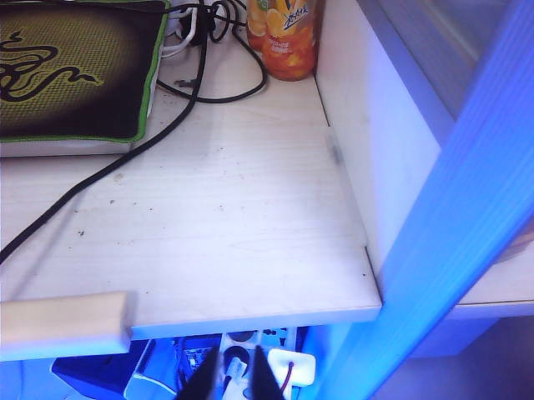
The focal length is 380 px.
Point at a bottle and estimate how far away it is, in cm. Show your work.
Pixel: (288, 49)
Edges: (264, 39), (315, 40)
Apparent size = sqrt((315 - 264)**2 + (40 - 39)**2) = 51 px
Physical size ~ 6.0 cm
Depth = focal length * physical size / apparent size = 380 * 6.0 / 51 = 44.7 cm
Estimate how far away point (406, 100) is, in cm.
23.4
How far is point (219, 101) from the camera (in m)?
0.432
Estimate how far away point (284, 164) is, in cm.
37.4
